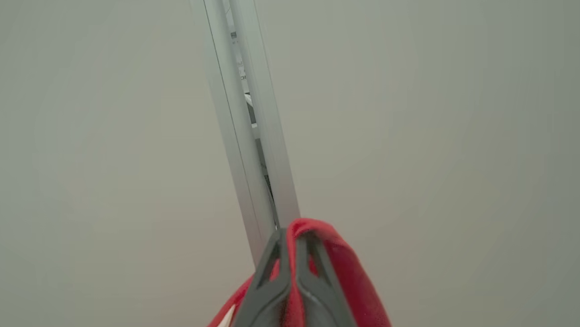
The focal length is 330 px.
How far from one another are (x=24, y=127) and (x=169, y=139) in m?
0.22

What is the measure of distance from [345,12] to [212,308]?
373 millimetres

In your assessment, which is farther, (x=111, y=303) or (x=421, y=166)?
(x=111, y=303)

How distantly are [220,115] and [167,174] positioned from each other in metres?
0.10

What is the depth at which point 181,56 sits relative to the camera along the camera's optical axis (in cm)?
39.3

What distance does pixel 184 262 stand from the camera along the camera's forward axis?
402 mm

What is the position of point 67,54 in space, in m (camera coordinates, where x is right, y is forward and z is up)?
(-0.285, 0.421, 0.139)

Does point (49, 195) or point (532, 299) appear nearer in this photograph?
point (532, 299)

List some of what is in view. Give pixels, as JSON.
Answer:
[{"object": "garment", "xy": [360, 302]}]

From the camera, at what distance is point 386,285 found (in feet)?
1.14

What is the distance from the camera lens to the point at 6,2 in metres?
0.42

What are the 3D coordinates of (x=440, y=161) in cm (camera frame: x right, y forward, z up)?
(15.0, 33.0, 0.2)

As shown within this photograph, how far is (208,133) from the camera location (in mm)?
384

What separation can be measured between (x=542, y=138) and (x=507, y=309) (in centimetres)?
17.5

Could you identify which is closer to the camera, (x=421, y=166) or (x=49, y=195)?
(x=421, y=166)

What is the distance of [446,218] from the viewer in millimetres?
332

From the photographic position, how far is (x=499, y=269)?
0.33 metres

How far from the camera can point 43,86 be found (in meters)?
0.43
